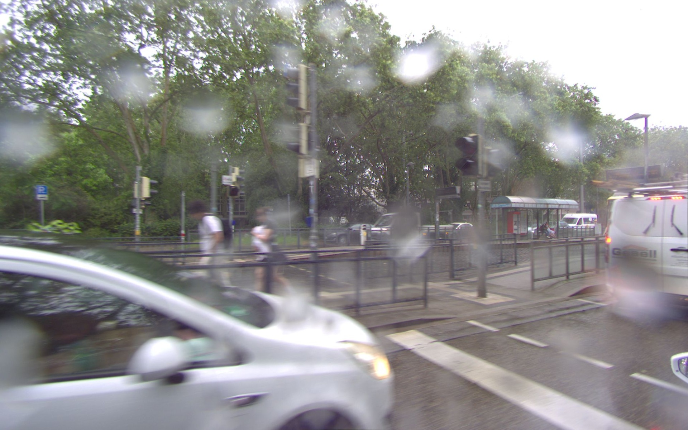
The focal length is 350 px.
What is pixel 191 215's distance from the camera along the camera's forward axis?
2549 centimetres

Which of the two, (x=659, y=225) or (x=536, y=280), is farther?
(x=536, y=280)

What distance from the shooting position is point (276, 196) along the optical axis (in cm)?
3034

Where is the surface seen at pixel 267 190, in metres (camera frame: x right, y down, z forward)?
(-6.89, -2.28, 30.87)

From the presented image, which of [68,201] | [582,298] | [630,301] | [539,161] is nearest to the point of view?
[630,301]

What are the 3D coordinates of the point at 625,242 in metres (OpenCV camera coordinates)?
(4.77, 0.41, 6.04)

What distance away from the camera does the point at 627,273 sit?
19.6 feet

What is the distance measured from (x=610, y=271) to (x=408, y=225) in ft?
54.4

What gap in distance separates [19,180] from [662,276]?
28.1m

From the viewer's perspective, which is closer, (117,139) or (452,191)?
(452,191)

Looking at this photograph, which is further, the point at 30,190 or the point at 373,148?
the point at 373,148

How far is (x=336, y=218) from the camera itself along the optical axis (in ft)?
116

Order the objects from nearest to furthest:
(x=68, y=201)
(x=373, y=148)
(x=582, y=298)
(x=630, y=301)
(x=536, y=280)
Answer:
1. (x=630, y=301)
2. (x=582, y=298)
3. (x=536, y=280)
4. (x=68, y=201)
5. (x=373, y=148)

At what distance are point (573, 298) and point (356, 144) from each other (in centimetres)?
3447

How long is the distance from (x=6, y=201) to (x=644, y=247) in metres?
30.3

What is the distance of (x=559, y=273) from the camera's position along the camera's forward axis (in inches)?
341

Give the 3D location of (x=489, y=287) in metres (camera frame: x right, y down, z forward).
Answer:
(3.16, 1.48, 7.81)

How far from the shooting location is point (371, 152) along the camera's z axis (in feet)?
116

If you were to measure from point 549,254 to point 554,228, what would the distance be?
24.2 m

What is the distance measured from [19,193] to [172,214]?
28.3 feet

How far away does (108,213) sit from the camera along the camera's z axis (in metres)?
25.1

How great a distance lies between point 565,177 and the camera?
1657 inches

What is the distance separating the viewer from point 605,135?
52.6 metres
